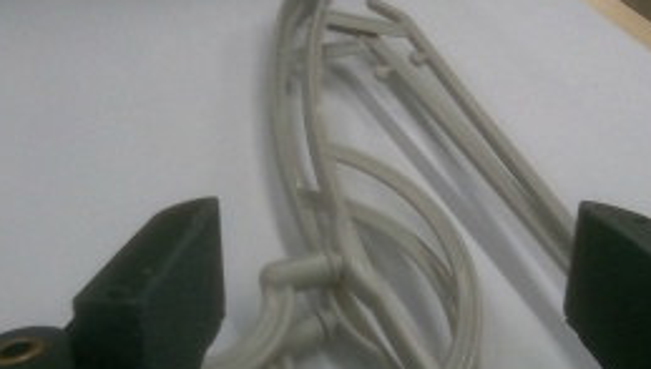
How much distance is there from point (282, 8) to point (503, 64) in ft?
0.50

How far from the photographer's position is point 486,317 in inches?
9.09

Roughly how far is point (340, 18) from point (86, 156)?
160mm

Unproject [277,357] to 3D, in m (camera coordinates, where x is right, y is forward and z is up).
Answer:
(-0.017, 0.194, -0.062)

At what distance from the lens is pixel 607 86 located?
0.38m

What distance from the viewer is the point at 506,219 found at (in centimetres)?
27.1

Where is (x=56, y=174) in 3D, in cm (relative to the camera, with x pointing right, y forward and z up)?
(-11.7, 24.2, 0.4)

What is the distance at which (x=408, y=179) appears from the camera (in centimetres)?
26.4

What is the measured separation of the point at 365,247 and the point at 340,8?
198 millimetres

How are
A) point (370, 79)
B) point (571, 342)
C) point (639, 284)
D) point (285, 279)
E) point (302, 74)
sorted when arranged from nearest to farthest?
point (639, 284)
point (285, 279)
point (571, 342)
point (302, 74)
point (370, 79)

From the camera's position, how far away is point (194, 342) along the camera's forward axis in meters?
0.09

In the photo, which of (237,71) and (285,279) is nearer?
(285,279)

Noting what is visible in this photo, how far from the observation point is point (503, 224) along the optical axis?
0.27 metres

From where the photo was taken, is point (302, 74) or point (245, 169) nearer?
point (245, 169)

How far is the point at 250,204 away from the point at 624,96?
279 millimetres

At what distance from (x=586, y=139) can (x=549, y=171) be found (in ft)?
0.16

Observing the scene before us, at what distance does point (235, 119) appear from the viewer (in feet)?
0.93

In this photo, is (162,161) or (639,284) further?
(162,161)

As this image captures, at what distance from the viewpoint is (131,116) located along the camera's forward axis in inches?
10.73

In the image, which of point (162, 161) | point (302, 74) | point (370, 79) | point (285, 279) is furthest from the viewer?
point (370, 79)

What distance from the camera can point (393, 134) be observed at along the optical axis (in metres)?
0.30

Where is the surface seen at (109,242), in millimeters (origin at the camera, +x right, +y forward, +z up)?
(-87, 223, -23)
